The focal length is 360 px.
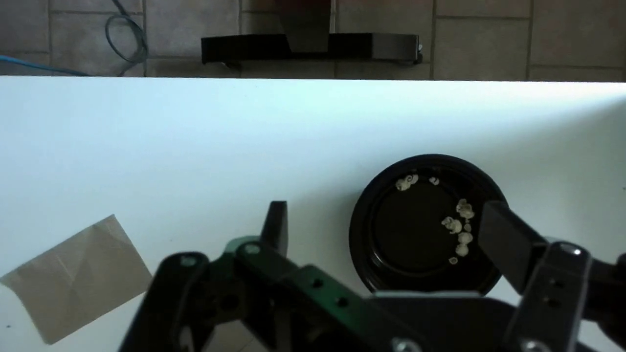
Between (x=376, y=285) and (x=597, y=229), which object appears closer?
(x=376, y=285)

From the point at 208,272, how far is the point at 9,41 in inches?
61.18

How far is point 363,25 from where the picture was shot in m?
1.119

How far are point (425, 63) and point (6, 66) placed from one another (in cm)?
139.1

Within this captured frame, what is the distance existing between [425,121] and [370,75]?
2.442ft

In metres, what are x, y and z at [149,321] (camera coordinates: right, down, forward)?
(-0.039, 0.034, 0.085)

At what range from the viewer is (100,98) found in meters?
0.449

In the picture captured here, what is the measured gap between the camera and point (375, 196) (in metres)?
0.391

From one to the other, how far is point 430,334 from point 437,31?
1.193 meters

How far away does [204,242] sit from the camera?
45.8 cm

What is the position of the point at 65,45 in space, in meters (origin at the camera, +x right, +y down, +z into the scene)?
(-0.832, -0.441, 1.196)

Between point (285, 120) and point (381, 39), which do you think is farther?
point (381, 39)

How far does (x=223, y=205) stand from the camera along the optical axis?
45.2cm

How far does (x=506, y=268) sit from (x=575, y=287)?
4.9 cm

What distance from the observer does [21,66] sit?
1.212 metres

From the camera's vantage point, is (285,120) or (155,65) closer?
(285,120)

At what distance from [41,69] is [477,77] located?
1431 millimetres

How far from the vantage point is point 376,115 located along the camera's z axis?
0.435 metres

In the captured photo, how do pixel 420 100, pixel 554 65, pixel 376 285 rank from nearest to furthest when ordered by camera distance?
pixel 376 285, pixel 420 100, pixel 554 65

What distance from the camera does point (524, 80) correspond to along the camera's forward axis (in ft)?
3.678

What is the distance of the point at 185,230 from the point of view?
45.8 cm

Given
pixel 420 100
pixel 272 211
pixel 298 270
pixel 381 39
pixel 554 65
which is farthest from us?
pixel 554 65

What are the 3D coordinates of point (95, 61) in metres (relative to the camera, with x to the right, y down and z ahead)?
(-0.735, -0.386, 1.197)
